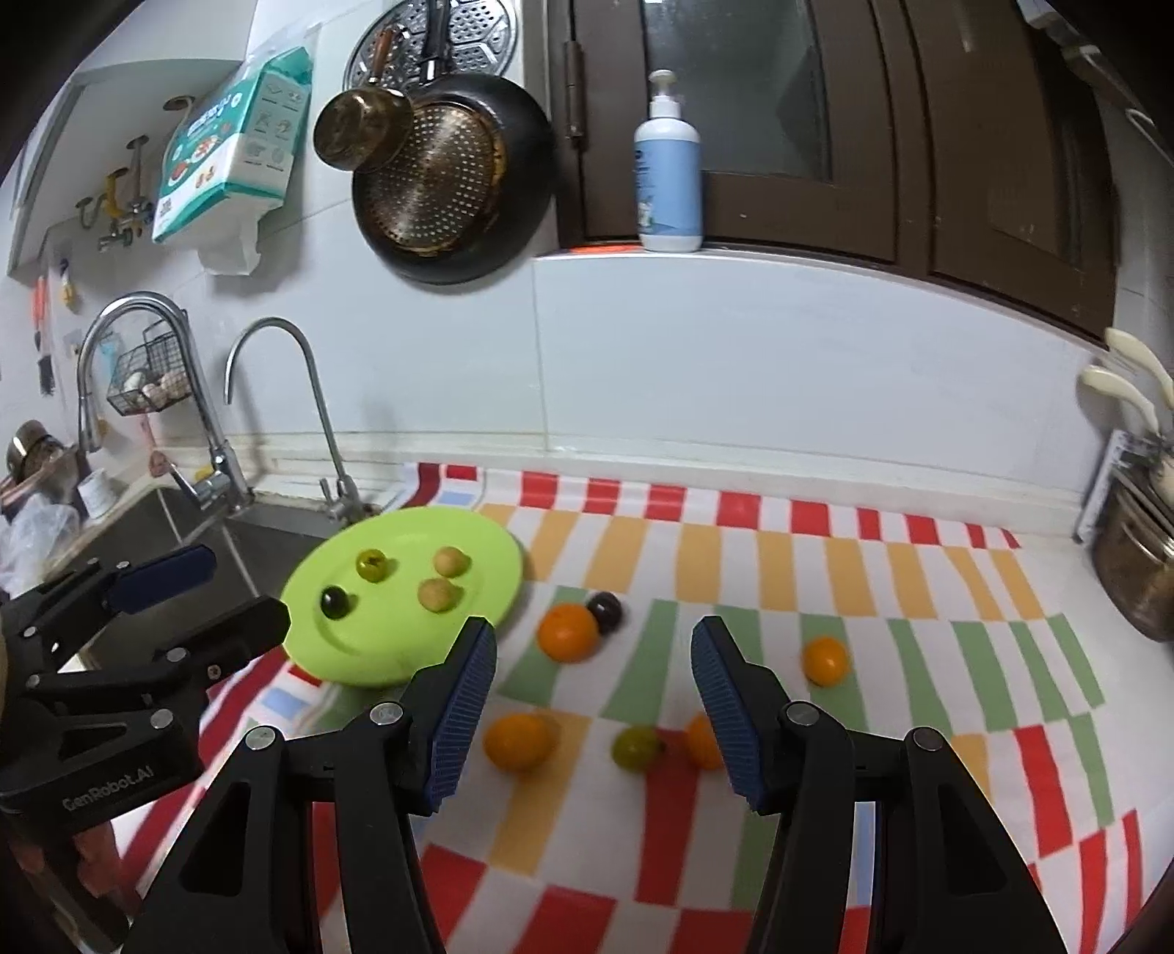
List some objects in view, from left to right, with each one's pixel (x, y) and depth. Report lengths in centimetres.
1. metal faucet: [227, 481], 50.8 cm
2. black olive: [335, 604], 32.0 cm
3. metal faucet: [348, 508], 46.1 cm
4. green olive: [372, 565], 35.7 cm
5. green plate: [387, 636], 31.4 cm
6. beige round nut: [436, 595], 32.3 cm
7. beige round nut: [448, 561], 36.3 cm
8. metal saucepan: [471, 183], 30.9 cm
9. orange fruit: [516, 742], 22.1 cm
10. orange fruit: [568, 632], 28.6 cm
11. black olive: [607, 610], 31.3 cm
12. green olive: [635, 748], 21.8 cm
13. orange fruit: [703, 748], 21.3 cm
14. orange fruit: [825, 660], 25.6 cm

